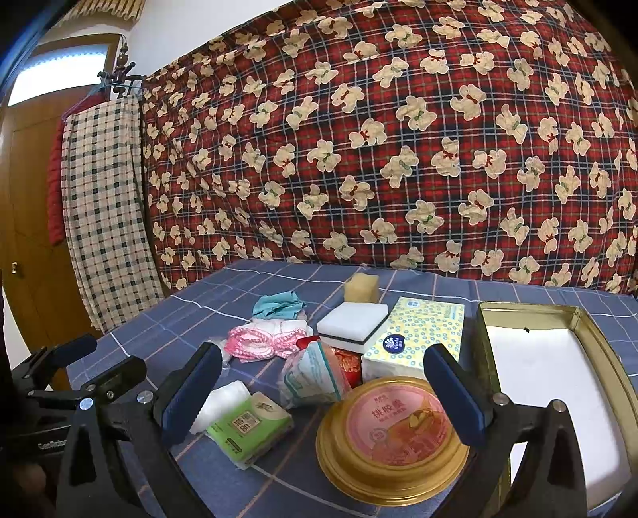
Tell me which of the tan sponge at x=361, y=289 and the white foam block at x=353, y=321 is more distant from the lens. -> The tan sponge
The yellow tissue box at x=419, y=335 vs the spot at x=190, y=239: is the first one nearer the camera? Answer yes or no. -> Yes
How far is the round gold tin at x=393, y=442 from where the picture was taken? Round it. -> About 13 cm
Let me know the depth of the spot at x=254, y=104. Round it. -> About 48 cm
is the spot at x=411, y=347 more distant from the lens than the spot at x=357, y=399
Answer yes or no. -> Yes
